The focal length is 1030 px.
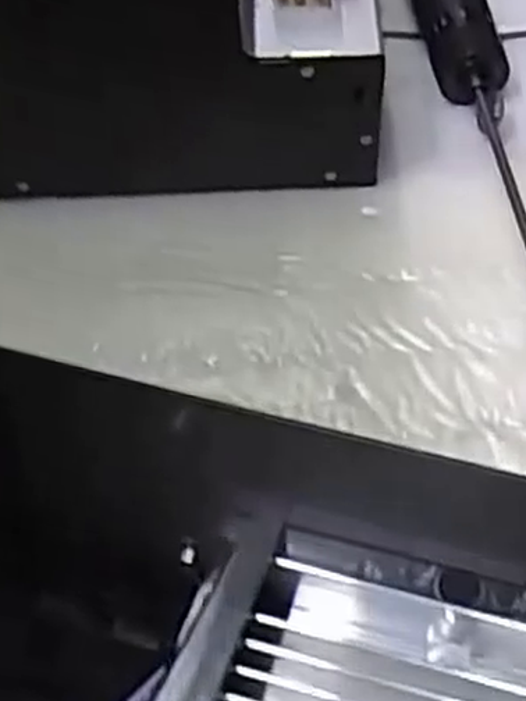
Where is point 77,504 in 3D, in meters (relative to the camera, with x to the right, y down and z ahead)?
(-0.058, 0.048, 0.331)

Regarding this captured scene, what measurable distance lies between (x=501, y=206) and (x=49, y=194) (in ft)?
0.645

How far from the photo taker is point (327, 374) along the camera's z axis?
395 millimetres

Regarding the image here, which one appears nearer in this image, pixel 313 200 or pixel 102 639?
pixel 102 639

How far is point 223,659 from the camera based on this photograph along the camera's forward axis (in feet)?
0.703

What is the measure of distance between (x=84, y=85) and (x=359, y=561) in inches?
9.23

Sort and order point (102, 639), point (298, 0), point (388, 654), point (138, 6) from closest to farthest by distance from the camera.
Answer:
point (388, 654) < point (102, 639) < point (138, 6) < point (298, 0)

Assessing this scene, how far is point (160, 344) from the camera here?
1.348 feet

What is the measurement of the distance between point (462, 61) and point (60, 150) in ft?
0.598

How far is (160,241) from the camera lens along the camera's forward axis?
17.45 inches

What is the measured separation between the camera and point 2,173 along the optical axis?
0.441 meters

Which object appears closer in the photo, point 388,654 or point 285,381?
point 388,654

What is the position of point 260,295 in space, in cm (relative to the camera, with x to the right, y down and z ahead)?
(-0.1, -2.3, 42.1)

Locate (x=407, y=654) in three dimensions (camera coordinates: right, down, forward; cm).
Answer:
(3.2, 6.8, 23.7)

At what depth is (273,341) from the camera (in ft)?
1.333

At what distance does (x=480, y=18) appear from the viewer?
0.455 meters

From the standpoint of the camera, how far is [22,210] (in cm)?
44.9

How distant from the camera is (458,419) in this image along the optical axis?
38.1 centimetres

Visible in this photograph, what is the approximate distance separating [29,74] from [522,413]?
23.0 cm

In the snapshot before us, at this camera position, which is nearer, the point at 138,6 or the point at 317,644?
the point at 317,644

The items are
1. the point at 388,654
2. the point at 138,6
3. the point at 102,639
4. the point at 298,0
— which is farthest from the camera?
the point at 298,0

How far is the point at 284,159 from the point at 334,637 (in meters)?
0.248

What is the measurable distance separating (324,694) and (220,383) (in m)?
0.178
